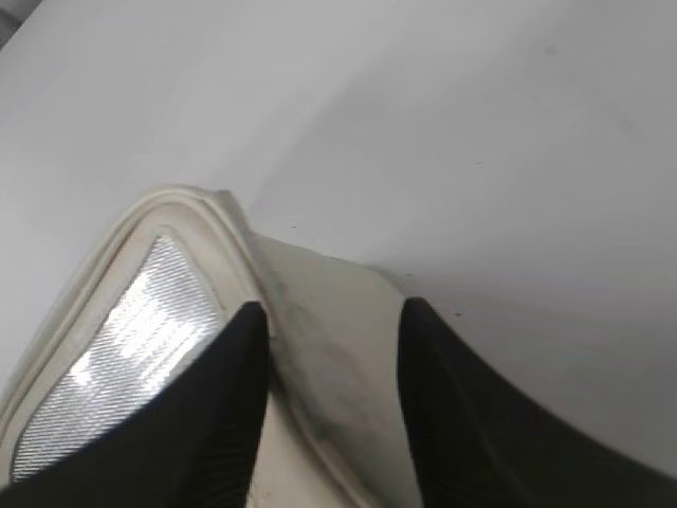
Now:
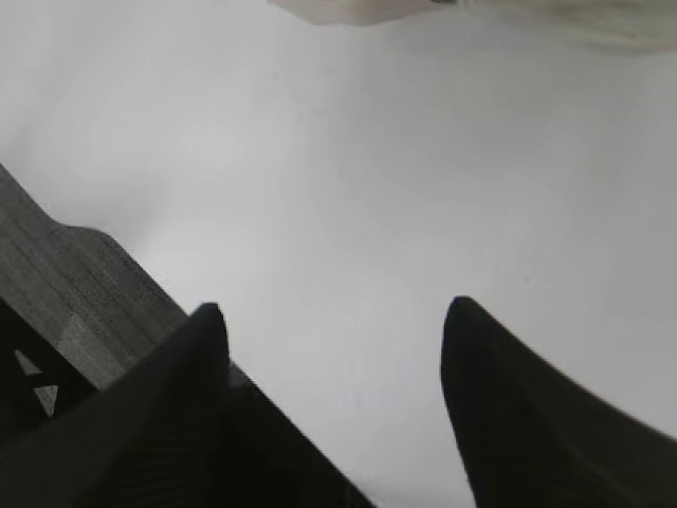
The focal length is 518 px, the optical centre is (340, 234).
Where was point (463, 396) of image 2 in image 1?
on the gripper
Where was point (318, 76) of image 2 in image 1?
out of view
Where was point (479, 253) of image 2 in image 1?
out of view
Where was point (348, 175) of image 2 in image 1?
out of view
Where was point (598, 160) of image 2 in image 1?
out of view
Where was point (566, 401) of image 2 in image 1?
on the gripper
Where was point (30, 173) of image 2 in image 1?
out of view
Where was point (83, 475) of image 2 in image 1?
on the gripper
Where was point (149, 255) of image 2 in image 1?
out of view
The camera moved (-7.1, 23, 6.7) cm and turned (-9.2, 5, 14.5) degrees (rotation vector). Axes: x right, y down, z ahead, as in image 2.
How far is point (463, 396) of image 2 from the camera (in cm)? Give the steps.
Same point in image 1: it moves with the camera, so can't triangulate
Depth by eye ≈ 10.5 cm
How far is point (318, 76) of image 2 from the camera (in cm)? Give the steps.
Same point in image 1: out of view, so can't triangulate
Depth by eye ≈ 25.3 cm
